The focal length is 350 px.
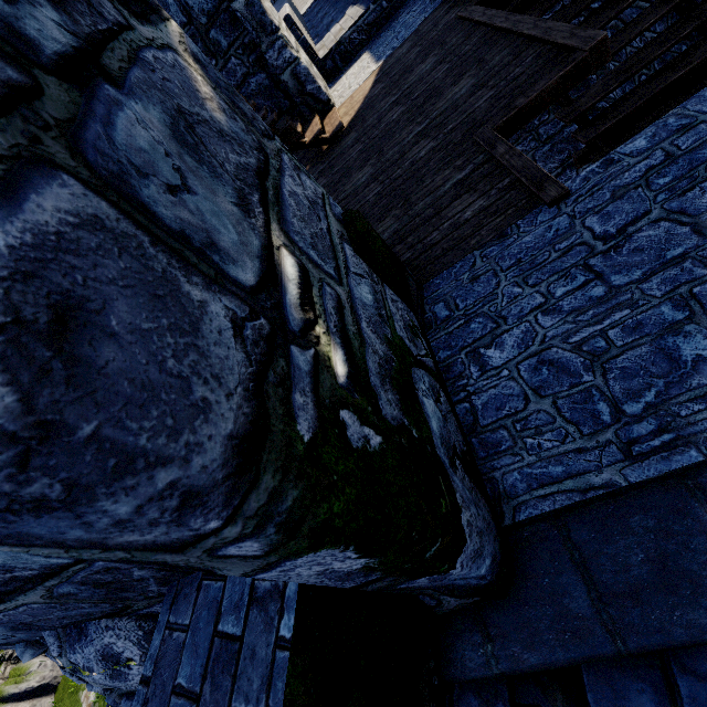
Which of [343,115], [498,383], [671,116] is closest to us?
[498,383]

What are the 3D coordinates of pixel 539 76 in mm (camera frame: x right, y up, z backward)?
(1780, 2647, -3381)

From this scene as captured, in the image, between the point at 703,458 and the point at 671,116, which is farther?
the point at 671,116

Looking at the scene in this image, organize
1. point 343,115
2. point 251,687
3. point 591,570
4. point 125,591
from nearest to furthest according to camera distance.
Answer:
point 251,687, point 591,570, point 125,591, point 343,115

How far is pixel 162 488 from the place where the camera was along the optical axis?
618 millimetres

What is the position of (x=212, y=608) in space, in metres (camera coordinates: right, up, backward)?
(-0.59, -1.07, -1.48)

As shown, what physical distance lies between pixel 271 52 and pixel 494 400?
7261mm

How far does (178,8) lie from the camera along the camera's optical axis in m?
5.84

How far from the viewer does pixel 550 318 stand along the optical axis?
7.14ft

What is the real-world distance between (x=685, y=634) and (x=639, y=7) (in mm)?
8036

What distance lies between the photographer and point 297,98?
6.76 metres

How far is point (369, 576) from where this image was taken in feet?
4.11

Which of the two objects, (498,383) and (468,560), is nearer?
(468,560)

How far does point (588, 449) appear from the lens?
1726mm

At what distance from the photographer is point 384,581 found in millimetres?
1369

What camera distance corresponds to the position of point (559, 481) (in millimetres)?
1736

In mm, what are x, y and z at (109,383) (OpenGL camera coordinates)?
(-398, -50, -578)

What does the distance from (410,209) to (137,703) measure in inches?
158

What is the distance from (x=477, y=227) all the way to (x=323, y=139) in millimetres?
4550

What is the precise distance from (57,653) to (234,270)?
9.19 feet

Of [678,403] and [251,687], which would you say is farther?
[678,403]

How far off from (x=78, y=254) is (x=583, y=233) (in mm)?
2684

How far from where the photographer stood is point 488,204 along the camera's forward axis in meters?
3.00
